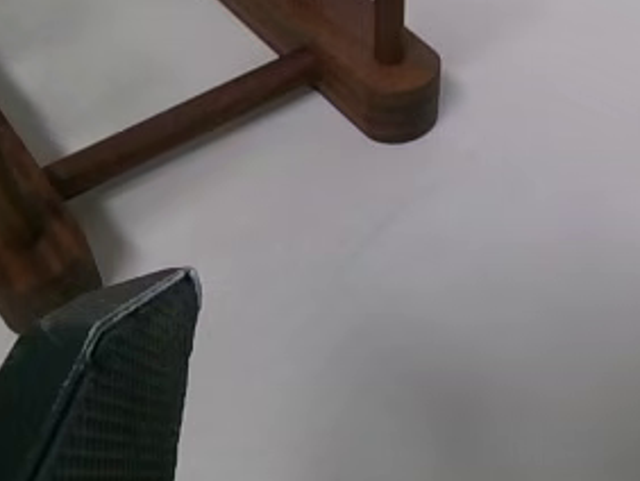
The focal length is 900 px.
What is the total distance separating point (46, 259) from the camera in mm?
198

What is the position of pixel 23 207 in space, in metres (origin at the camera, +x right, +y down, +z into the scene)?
(-0.062, -0.007, 0.196)

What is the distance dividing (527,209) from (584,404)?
0.057 meters

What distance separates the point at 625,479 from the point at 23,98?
0.618ft

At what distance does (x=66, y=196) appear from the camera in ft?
0.735

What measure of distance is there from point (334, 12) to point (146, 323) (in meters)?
0.180

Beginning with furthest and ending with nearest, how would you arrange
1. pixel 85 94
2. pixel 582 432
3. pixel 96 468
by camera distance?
pixel 85 94
pixel 582 432
pixel 96 468

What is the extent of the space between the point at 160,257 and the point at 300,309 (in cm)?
3.8

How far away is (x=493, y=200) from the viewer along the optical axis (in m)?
0.225

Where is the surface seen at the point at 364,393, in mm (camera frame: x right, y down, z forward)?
(10, 33, 191)

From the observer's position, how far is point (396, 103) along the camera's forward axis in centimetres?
23.2

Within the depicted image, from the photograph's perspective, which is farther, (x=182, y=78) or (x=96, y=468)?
(x=182, y=78)

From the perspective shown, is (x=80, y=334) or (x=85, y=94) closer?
(x=80, y=334)

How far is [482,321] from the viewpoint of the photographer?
0.202 metres

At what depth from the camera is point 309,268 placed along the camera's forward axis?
8.49 inches

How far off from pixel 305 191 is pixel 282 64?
38mm

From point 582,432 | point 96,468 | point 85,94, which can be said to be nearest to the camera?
point 96,468

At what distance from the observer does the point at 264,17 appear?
10.16 inches

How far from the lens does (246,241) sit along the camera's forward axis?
0.222 m

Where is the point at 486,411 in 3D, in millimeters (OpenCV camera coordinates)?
(35, 36, 186)

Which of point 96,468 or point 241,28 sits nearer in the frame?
point 96,468

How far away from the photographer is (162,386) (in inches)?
3.57

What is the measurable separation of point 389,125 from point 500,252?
0.156 ft
